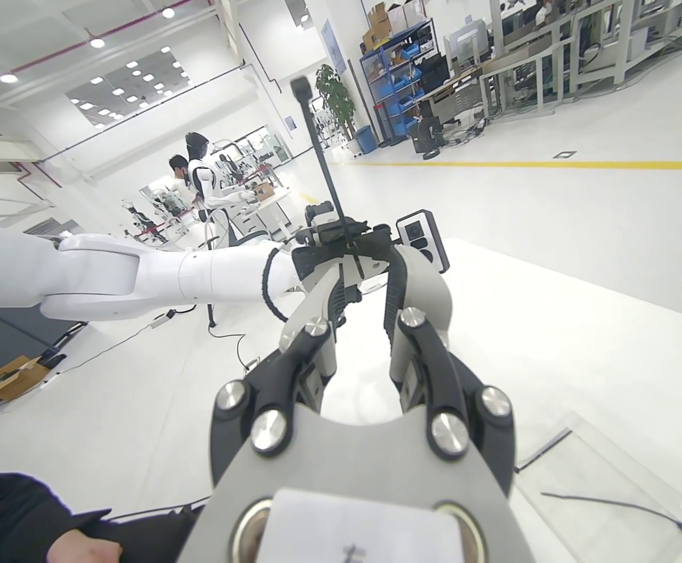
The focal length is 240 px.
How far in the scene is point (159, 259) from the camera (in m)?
0.337

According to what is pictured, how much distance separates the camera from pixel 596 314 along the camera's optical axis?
36.0 centimetres

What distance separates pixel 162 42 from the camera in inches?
175.75

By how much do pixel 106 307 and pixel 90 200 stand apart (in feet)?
21.964

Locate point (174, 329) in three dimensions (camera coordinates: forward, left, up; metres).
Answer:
(2.565, 2.023, -0.713)

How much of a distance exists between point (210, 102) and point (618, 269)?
6.931 m

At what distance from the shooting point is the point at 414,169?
11.090 ft

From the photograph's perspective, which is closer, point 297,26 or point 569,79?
point 569,79

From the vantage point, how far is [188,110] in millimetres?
4966

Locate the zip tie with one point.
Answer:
(326, 170)

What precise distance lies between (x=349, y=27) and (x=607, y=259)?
5.161 m

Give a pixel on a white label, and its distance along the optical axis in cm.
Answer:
[367, 528], 4.5 cm

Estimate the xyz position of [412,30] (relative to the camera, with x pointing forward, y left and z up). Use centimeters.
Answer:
(397.7, -85.5, 389.1)

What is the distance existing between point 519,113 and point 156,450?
15.751 ft

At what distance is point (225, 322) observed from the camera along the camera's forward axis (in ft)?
7.320

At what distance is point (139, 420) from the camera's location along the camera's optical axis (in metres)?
1.651

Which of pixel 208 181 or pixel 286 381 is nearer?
pixel 286 381

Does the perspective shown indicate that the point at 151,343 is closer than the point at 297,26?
Yes

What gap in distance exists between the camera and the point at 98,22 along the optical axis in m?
3.688
